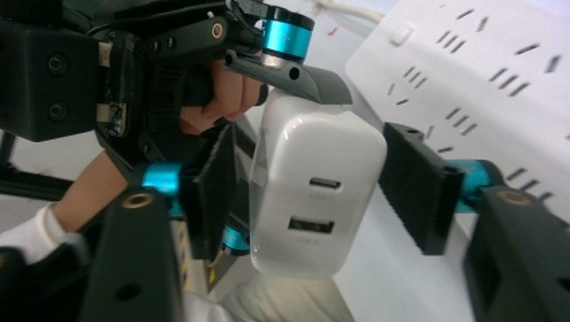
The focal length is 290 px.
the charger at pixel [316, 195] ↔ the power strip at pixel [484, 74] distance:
4.5 inches
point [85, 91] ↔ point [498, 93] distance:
7.4 inches
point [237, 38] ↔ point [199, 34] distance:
0.6 inches
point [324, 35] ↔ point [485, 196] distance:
10.9 inches
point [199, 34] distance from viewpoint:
4.4 inches
